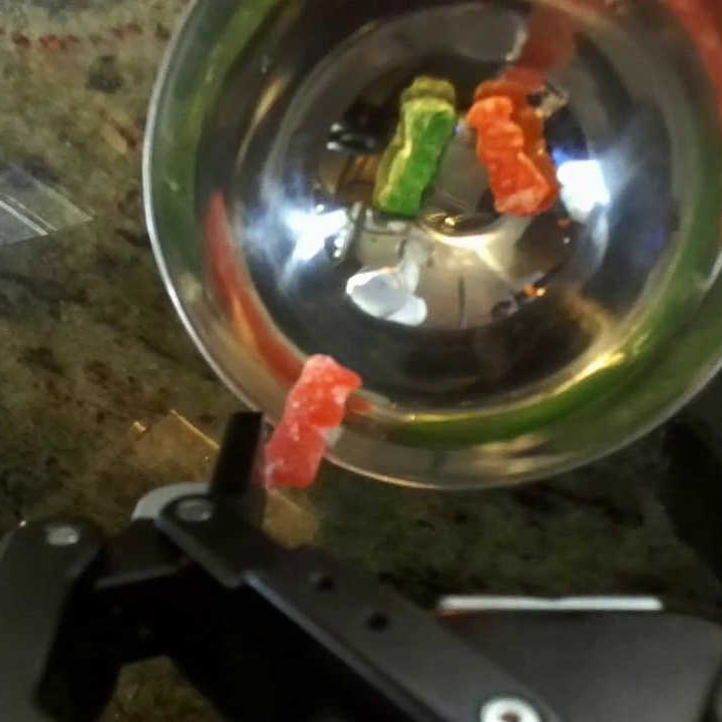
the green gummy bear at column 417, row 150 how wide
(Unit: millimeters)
~13 millimeters
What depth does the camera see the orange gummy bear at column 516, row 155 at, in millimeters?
~179 millimeters
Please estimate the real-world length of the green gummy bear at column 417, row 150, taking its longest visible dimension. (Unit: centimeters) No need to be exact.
~3 centimeters
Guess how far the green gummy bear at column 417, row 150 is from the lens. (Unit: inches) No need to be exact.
~7 inches
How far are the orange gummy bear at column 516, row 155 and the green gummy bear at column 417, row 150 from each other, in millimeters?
~24 millimeters
